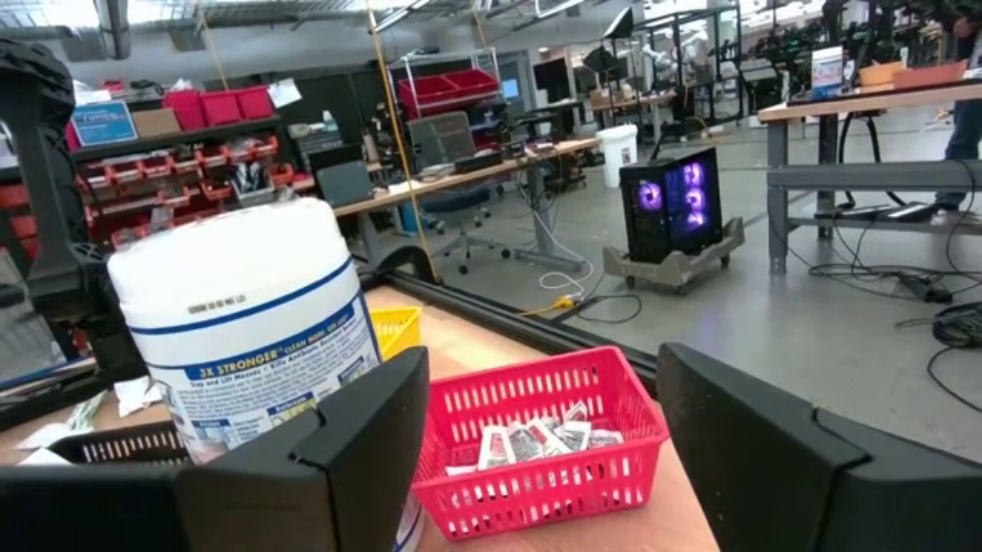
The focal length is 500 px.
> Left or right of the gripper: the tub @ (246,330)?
left
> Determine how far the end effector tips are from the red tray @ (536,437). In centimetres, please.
27.6 cm
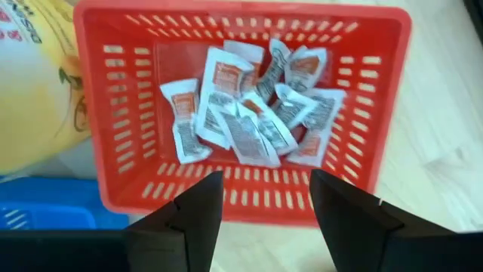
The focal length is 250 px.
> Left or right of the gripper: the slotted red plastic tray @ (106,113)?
left
